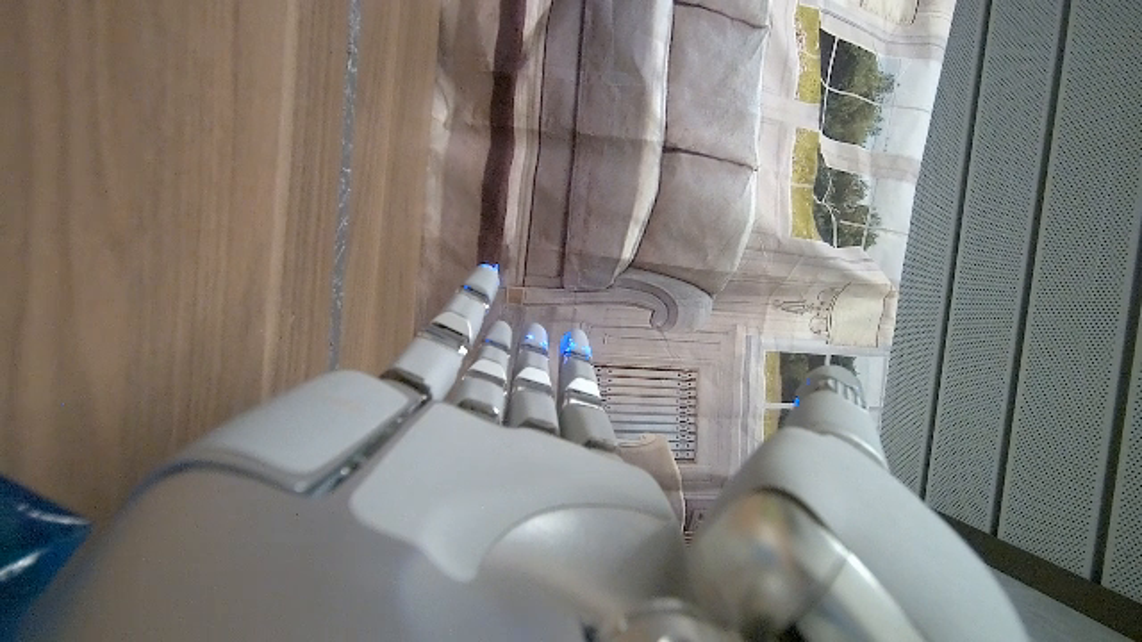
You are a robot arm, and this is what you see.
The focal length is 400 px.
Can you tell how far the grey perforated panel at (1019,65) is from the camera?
Depth: 44.5 inches.

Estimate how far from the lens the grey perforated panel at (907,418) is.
That's 50.5 inches.

